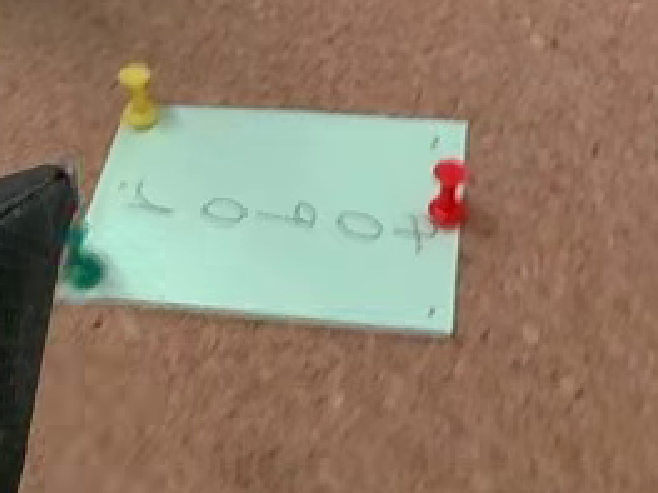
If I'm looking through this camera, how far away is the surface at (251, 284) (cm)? 19.3
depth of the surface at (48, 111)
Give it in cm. 22.2
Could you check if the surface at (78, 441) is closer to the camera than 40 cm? yes
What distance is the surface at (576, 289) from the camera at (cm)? 18.7
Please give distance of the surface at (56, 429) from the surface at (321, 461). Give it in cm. 4.8
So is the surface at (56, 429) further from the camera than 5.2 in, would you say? yes
